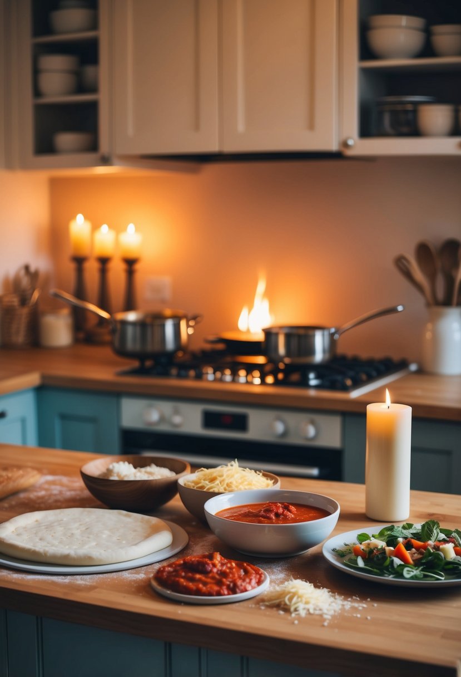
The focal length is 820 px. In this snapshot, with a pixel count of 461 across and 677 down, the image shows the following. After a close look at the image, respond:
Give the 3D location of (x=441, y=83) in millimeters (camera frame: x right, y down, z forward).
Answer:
(725, -877, 2816)

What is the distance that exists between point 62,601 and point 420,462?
146 cm

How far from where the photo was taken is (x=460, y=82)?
9.16ft

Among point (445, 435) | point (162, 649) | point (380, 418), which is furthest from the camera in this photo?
point (445, 435)

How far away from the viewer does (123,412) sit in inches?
108

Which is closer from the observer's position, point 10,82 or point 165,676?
point 165,676

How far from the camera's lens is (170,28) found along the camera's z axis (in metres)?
2.86

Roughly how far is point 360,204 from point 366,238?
125mm

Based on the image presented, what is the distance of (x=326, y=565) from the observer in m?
1.20

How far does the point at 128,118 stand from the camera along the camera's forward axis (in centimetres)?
297

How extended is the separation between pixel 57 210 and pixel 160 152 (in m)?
0.91

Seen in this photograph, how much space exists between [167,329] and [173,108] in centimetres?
78

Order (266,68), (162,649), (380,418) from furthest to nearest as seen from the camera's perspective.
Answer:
(266,68) > (380,418) > (162,649)

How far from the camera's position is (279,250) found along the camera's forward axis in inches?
125

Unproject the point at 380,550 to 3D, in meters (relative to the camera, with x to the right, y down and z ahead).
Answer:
(0.21, 0.30, 1.16)

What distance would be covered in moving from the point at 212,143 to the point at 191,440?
102 cm

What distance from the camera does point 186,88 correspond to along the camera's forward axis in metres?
2.86

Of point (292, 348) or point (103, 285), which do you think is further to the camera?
point (103, 285)

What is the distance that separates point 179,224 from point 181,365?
2.47 ft

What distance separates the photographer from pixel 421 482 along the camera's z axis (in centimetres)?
233

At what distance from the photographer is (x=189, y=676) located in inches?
42.1

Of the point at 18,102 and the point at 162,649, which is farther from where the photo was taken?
the point at 18,102

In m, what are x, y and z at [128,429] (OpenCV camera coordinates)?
(-0.34, 0.31, 2.75)
